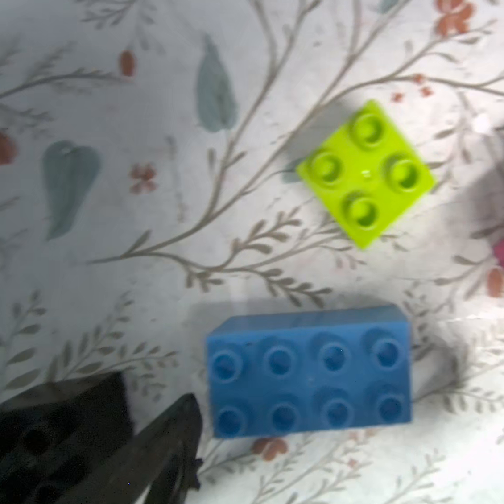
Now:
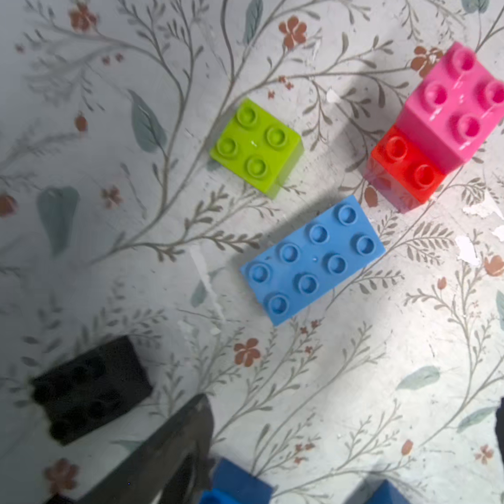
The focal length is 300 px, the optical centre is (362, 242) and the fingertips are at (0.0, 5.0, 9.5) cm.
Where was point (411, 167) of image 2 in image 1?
out of view
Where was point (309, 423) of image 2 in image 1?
out of view
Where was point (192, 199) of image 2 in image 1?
[251, 213]
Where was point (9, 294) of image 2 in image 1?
out of view
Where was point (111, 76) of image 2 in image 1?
[185, 7]
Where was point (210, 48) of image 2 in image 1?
[330, 5]
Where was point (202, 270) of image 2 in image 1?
[240, 314]
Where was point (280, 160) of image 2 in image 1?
[398, 210]
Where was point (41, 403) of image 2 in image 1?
out of view
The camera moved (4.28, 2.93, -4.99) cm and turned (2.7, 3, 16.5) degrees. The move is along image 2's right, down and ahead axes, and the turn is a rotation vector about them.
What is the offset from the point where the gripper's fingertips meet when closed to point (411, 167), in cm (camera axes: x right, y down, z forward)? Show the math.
In image 1: out of view, so can't triangulate
Estimated depth ≈ 13.1 cm
Right of the camera ≈ 2.2 cm
Down from the camera ≈ -3.0 cm
Offset = (right, down, depth) − fingertips = (2.2, -3.0, 13.1) − (0.0, 5.0, 9.5) = (2.2, -8.0, 3.6) cm
If I closed now, would that point be between the fingertips? no
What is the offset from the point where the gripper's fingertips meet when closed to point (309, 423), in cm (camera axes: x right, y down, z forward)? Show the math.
In image 1: out of view, so can't triangulate
Estimated depth ≈ 16.1 cm
Right of the camera ≈ -2.8 cm
Down from the camera ≈ 9.1 cm
Offset = (right, down, depth) − fingertips = (-2.8, 9.1, 16.1) − (0.0, 5.0, 9.5) = (-2.8, 4.1, 6.6) cm
If I closed now, would that point be between the fingertips? no
